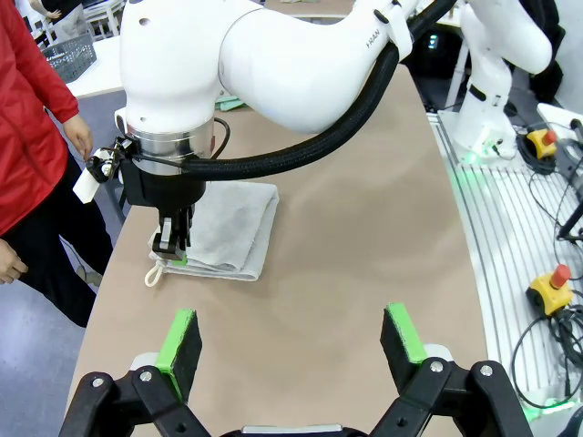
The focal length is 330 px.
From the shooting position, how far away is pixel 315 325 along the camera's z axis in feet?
1.42

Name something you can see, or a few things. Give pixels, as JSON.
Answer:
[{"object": "dark grey mesh basket", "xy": [74, 56]}]

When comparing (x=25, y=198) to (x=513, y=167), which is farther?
(x=513, y=167)

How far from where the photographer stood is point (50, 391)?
1.13 meters

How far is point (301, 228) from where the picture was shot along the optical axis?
1.747 ft

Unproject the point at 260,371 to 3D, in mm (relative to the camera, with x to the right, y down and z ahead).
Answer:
(-40, 191, 398)

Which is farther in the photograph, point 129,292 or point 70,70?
point 70,70

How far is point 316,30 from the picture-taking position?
22.1cm

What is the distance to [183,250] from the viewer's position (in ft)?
1.29

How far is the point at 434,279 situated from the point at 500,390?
1.378 feet

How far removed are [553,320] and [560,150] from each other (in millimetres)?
588

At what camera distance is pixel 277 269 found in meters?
0.49

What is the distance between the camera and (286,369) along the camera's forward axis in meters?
0.40

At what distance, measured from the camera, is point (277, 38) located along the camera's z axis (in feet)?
0.73

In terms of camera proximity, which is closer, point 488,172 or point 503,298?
point 503,298

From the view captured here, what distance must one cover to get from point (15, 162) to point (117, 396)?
31.14 inches

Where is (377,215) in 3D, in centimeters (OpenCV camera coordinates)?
(14.5, -1.5, 54.0)

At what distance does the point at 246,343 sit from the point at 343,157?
393mm
